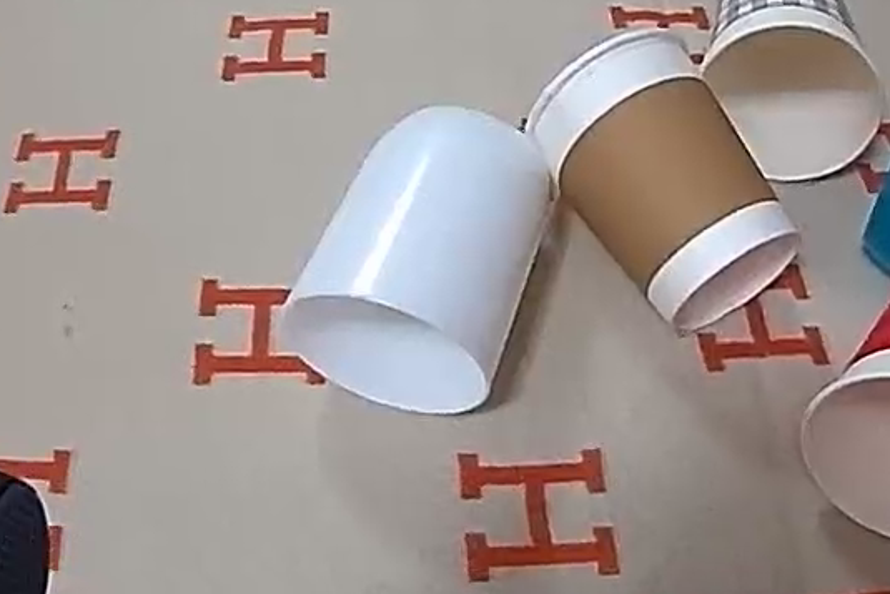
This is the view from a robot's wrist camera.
If the arm slides the brown sleeved paper cup located at [651, 165] to the left in the image, does that move it away from or toward the white cup located at [430, 225]? toward
To pan the camera from the brown sleeved paper cup located at [651, 165] toward the white cup located at [430, 225], which way should it turn, right or left? left
